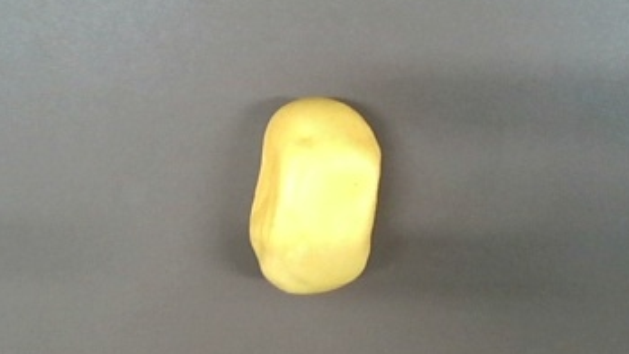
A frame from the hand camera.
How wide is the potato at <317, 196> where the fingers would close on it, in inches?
Around 2.2 inches across.

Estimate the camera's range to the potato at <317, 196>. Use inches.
Estimated at 11.9 inches.

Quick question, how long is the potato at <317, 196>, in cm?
I'd say 8.9 centimetres.

